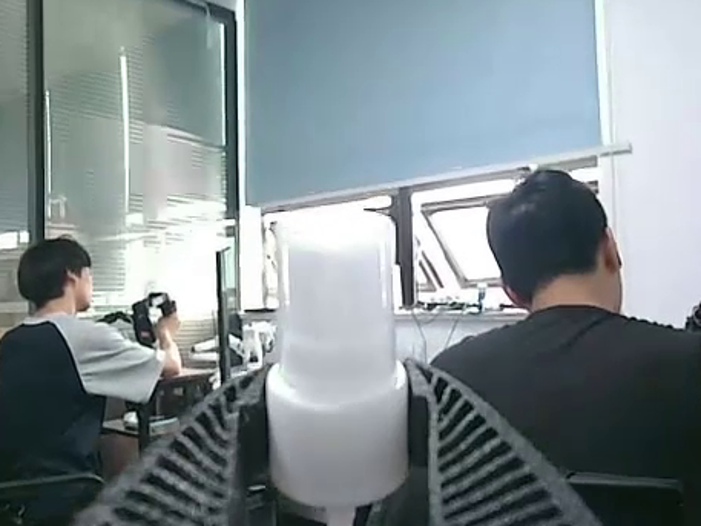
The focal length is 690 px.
Checking the spot at (684,141) against the spot at (645,491), the one with less depth is the spot at (645,491).
From the spot at (62,43) to the spot at (655,178) it is 2.5 m.
Of the two, the spot at (585,74) and the spot at (350,6), the farther is the spot at (350,6).
